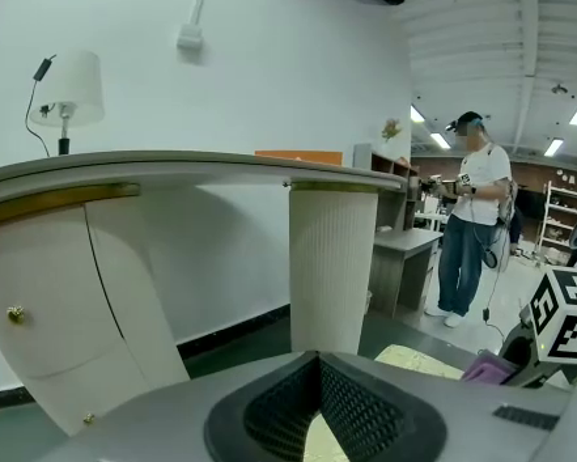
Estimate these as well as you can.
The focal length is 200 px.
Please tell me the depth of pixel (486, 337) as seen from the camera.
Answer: 99.1 cm
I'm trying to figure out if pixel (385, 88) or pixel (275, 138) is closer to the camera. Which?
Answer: pixel (275, 138)
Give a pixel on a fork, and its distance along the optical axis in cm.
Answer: not in the image
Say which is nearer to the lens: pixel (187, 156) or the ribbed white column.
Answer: pixel (187, 156)
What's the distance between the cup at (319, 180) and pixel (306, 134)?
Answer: not in frame
